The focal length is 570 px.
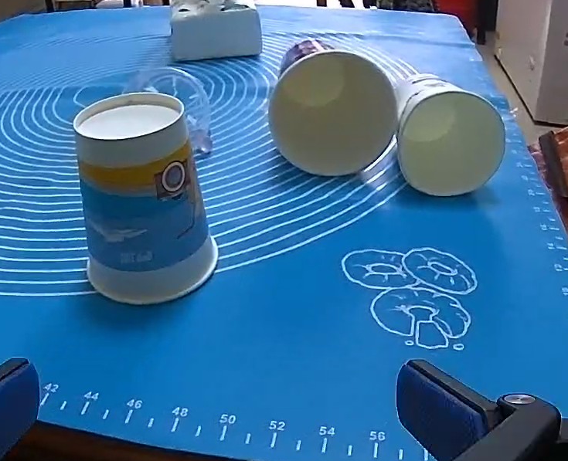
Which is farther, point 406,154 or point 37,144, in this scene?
point 37,144

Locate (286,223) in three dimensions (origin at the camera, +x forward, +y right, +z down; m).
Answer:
(0.327, 0.001, -0.004)

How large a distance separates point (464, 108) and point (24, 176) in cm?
29.7

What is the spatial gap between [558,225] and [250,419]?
0.23 m

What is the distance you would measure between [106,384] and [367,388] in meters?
0.11

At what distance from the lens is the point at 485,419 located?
9.5 cm

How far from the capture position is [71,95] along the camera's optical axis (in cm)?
50.1

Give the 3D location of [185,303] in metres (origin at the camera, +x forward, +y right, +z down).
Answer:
(0.274, -0.047, 0.035)

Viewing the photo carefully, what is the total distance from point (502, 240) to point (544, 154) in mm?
520

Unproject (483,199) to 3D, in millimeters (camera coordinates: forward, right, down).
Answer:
(350, 126, -19)

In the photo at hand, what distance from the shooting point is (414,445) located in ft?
0.68

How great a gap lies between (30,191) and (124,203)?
0.15m

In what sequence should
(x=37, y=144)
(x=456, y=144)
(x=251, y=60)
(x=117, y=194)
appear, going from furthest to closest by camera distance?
1. (x=251, y=60)
2. (x=37, y=144)
3. (x=456, y=144)
4. (x=117, y=194)

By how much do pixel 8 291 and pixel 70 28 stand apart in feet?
1.77

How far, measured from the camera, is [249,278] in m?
0.29

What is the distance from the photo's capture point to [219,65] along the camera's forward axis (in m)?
0.56

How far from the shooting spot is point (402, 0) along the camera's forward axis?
848 millimetres

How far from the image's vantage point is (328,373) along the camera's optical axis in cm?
23.8

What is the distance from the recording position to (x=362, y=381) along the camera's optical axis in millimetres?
234

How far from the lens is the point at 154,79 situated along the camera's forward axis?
20.76 inches

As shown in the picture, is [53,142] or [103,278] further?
[53,142]

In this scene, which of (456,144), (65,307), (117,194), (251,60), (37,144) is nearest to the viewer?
(117,194)

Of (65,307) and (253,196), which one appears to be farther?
(253,196)
